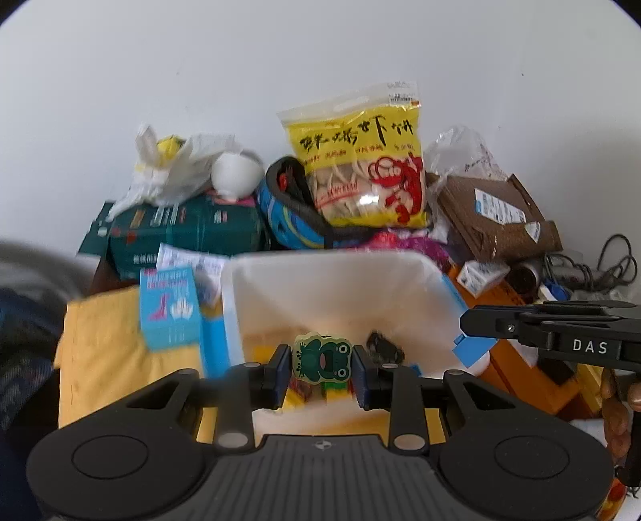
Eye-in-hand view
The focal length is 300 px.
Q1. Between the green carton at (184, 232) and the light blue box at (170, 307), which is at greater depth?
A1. the green carton

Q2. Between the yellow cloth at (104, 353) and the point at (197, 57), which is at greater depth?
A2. the point at (197, 57)

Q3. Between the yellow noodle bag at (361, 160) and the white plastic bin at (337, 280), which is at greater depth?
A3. the yellow noodle bag

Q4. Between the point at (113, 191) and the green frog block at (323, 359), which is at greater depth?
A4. the point at (113, 191)

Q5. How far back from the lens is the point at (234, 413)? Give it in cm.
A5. ~7.1 centimeters

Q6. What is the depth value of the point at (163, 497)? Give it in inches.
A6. ~1.5 inches

